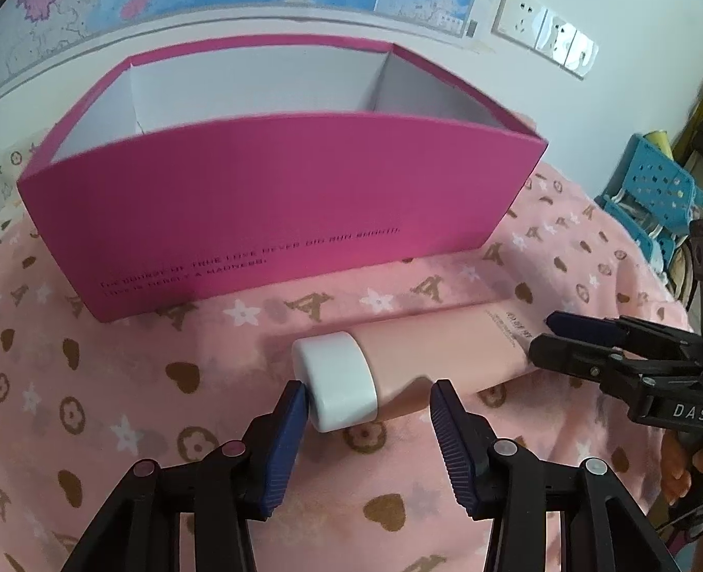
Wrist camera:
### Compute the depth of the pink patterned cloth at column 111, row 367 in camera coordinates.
Roughly 5.1 inches.

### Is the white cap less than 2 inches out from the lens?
No.

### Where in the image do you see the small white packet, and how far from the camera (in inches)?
I can't see the small white packet here.

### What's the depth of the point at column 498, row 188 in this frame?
Depth: 7.2 inches.

